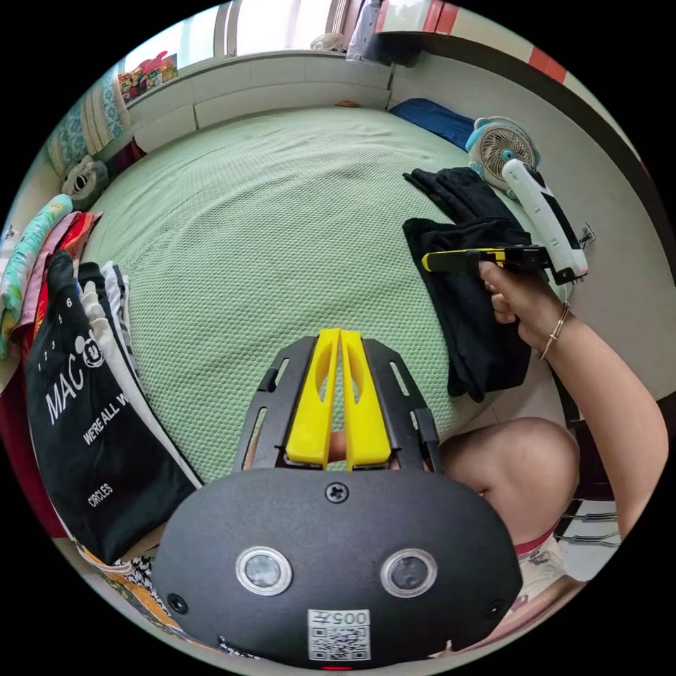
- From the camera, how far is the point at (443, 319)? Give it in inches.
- The depth is 11 inches.
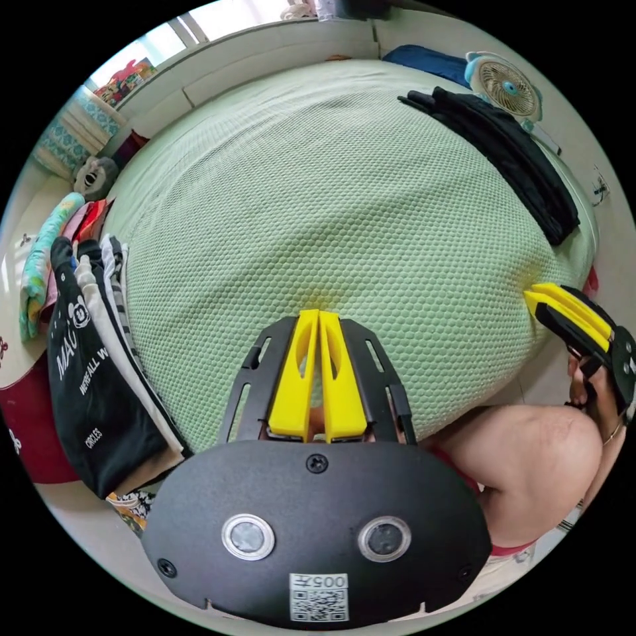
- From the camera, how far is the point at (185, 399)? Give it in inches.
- The depth is 8 inches.
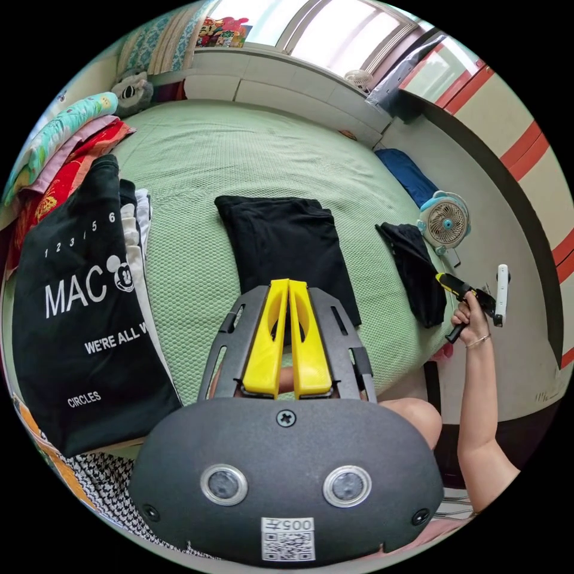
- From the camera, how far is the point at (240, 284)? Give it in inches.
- The depth is 12 inches.
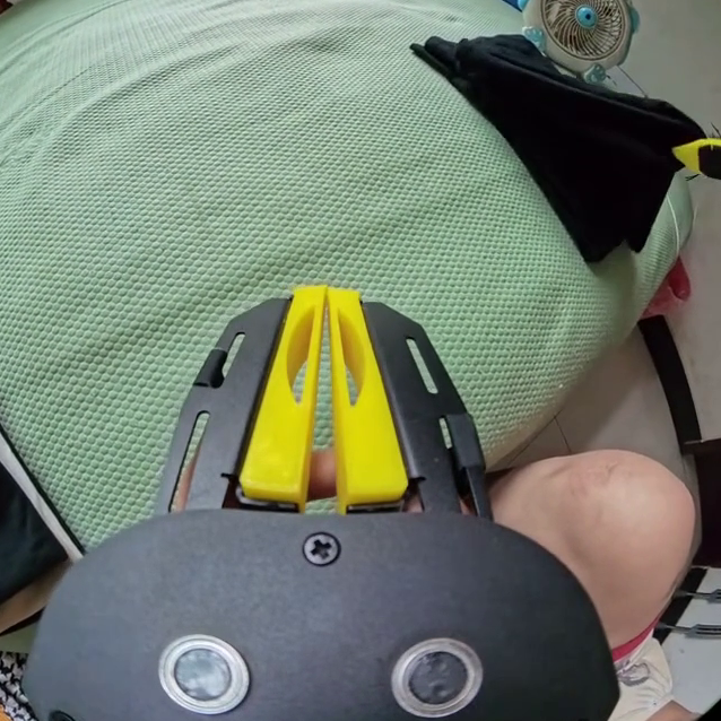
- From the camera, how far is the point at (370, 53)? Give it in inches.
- The depth is 13 inches.
